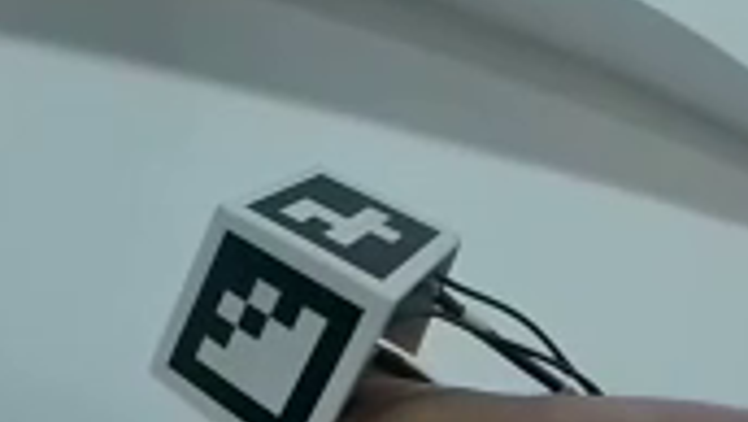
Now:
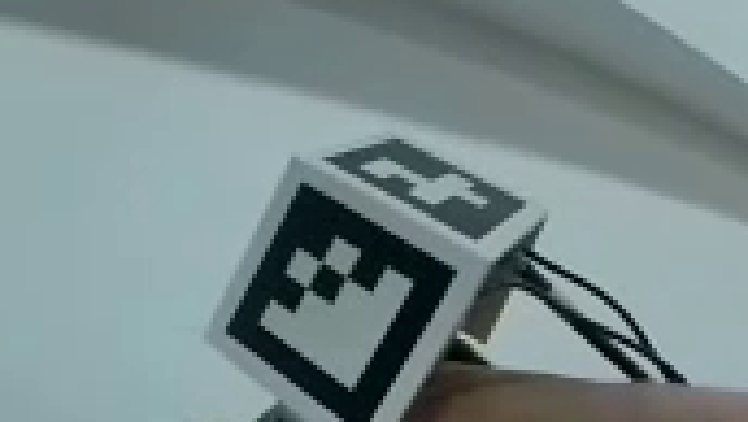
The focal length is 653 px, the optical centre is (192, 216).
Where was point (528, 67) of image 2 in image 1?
[558, 82]
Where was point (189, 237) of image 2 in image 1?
hidden
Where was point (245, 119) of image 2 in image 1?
[264, 138]
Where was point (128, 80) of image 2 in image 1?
[155, 100]
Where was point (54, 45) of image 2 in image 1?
[78, 65]
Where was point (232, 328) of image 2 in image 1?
moved
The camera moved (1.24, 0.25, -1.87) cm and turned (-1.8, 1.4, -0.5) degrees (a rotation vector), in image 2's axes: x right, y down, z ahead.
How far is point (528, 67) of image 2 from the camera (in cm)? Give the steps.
In image 1: (558, 82)
Lens distortion: too large to triangulate
Depth by eye ≈ 78.3 cm
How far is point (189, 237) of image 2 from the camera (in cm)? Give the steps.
In image 1: hidden, so can't triangulate
Depth by eye ≈ 59.3 cm
